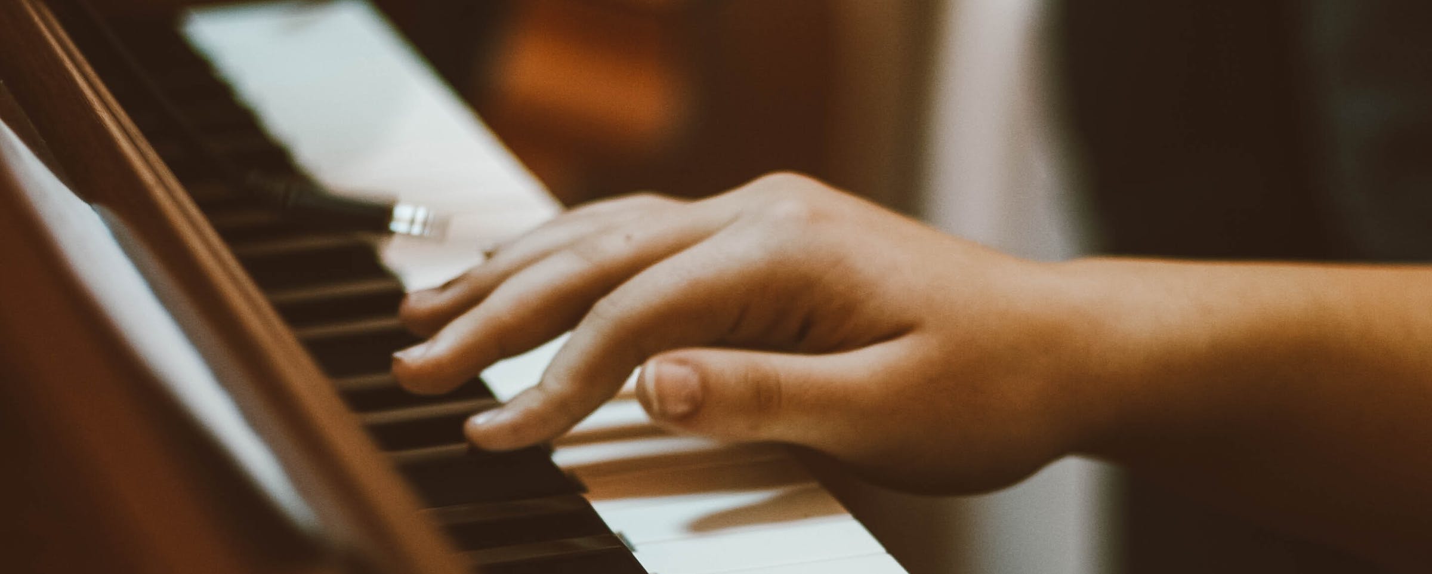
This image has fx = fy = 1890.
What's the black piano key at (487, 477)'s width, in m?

It measures about 0.012 meters.

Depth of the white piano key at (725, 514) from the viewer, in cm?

Its depth is about 44.6 centimeters.

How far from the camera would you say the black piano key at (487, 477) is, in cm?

44.8 centimeters from the camera.

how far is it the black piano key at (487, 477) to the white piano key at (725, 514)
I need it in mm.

About 57 millimeters apart.

